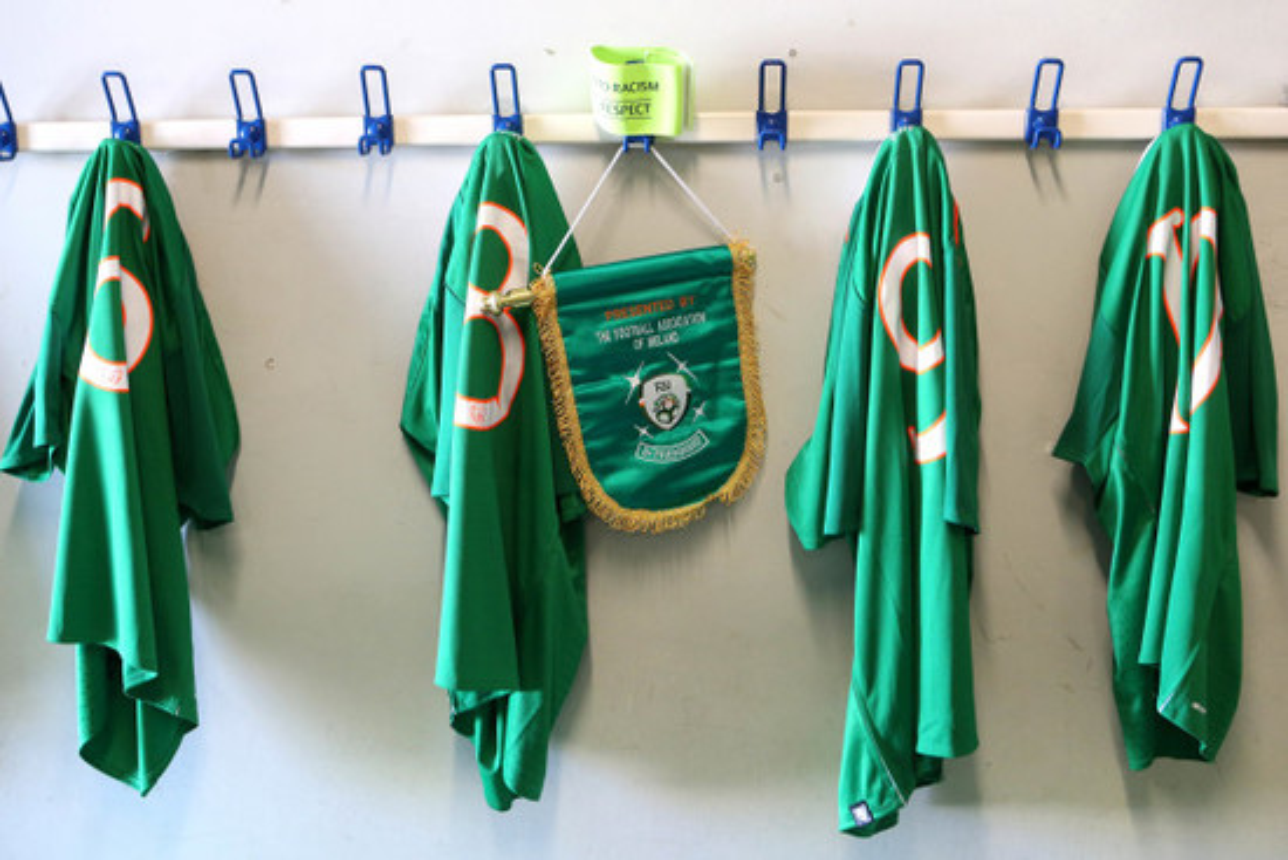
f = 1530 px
1. Report the longest visible dimension of the blue plastic hook near (247, 127). I need it in m. Answer in a sentence.
My estimate is 0.11 meters.
2. distance the white hanging cord near (584, 209) and the blue plastic hook near (247, 127)
I need it in m. Tell me briefly.
Roughly 0.41 meters in a straight line.
3. Range to the white hanging cord near (584, 209) (m)? Answer in a sentence.
The depth is 1.78 meters.
